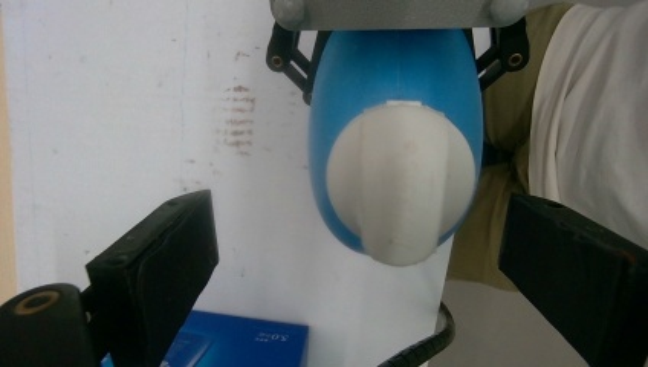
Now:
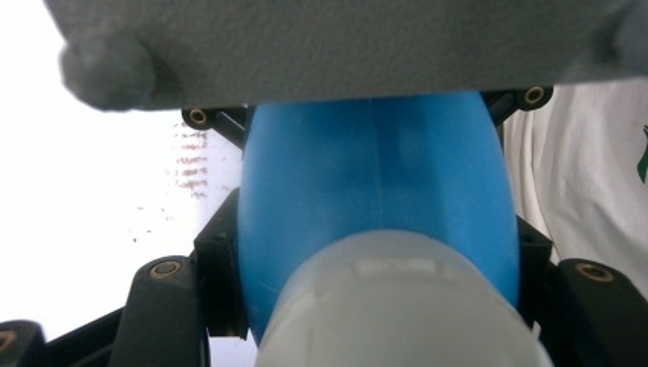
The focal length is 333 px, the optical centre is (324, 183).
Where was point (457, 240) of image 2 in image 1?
moved
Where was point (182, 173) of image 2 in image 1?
[231, 133]
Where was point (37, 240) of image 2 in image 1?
[103, 182]
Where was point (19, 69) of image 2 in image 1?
[99, 31]
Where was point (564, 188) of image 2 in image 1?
[584, 177]
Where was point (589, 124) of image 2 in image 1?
[616, 116]
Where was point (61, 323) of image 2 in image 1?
hidden
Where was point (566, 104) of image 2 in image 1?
[596, 96]
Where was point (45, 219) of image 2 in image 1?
[111, 164]
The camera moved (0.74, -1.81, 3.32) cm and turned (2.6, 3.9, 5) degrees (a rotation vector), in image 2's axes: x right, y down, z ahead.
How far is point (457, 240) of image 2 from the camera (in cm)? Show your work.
In image 1: it moved, so can't triangulate
Estimated depth ≈ 6.3 cm
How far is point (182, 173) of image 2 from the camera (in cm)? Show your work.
In image 1: (231, 133)
Lens distortion: small
With the camera's turn undone = (231, 133) rotated by (-2.6, -3.9, -5) degrees = (203, 157)
Disparity in x = 203 - 182 = 21 px
Pixels from centre = 203 - 324 = -121 px
Depth = (focal length · move right - pixels from centre · move ahead) / disparity = (333 · 0.74 - (-121) · 3.32) / 21 = (246.42 - (-401.72)) / 21 = 648.14 / 21 = 30.9 cm
